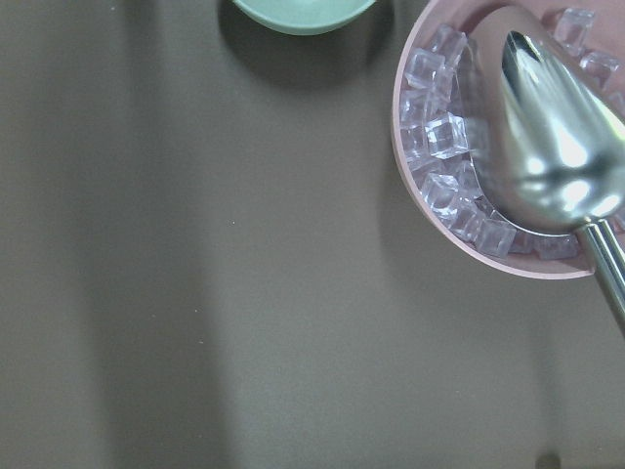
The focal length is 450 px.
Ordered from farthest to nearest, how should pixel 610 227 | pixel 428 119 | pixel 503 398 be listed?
1. pixel 503 398
2. pixel 428 119
3. pixel 610 227

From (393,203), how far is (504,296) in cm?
11.7

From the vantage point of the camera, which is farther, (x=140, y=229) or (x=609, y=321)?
(x=609, y=321)

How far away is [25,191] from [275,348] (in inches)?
8.80

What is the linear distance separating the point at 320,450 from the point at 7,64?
0.380 metres

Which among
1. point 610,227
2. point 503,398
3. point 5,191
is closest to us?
point 610,227

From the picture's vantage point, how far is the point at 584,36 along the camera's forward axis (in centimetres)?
30.9

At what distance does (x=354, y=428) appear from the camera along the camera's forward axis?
358 millimetres

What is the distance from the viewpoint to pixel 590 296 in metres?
0.367

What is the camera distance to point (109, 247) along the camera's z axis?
0.344m

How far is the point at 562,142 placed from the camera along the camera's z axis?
0.262 meters

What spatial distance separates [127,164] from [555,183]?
294 millimetres

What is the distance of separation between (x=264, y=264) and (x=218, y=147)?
0.317 ft

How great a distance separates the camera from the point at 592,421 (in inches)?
14.55

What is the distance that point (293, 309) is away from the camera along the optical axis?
0.353 m

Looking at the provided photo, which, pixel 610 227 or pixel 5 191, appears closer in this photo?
pixel 610 227

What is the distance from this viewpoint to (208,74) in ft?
1.128

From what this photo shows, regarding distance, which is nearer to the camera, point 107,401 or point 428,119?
point 428,119

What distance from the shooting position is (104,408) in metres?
0.347

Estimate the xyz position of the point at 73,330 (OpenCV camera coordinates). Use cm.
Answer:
(-18.3, 7.4, 34.4)

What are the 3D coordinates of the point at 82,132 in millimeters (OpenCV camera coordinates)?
(-174, -76, 340)

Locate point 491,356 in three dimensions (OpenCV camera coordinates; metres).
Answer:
(0.143, 0.099, 0.363)

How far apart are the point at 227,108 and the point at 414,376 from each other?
256 millimetres
